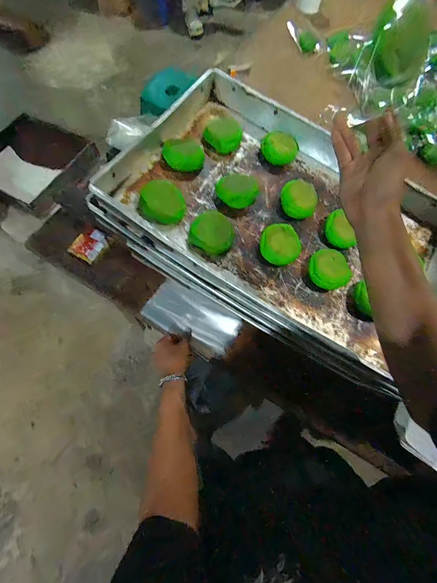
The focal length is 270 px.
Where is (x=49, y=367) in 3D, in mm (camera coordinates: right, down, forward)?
(-827, 374, 1344)

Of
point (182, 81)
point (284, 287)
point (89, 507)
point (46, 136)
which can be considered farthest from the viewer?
point (46, 136)

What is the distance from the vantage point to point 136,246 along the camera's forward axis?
543mm

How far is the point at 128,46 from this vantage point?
1.850 metres

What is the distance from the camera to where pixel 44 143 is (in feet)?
5.260

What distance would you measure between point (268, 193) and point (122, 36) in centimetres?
210.2

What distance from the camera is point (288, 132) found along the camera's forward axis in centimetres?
61.1

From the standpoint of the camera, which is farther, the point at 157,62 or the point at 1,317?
the point at 157,62

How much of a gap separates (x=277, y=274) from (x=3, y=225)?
163.6 cm

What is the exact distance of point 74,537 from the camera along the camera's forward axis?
3.394ft

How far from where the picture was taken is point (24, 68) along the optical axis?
1.920 metres

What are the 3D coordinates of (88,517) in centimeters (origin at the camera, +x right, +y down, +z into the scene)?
(-50.3, 87.2, 105.9)

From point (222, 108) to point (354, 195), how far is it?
0.443 metres

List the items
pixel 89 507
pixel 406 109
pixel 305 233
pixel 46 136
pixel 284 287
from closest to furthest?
pixel 284 287 → pixel 305 233 → pixel 406 109 → pixel 89 507 → pixel 46 136

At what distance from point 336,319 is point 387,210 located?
0.243 meters

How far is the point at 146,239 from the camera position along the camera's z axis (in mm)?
497

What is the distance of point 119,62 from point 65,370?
2036 millimetres

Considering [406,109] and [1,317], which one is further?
[1,317]

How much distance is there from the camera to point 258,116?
0.609 meters

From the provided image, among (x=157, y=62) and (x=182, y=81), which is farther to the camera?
(x=157, y=62)

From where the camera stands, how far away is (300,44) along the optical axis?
104.7 centimetres

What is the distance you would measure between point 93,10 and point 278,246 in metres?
2.572

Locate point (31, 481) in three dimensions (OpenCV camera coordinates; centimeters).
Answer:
(-77.1, 78.3, 113.1)
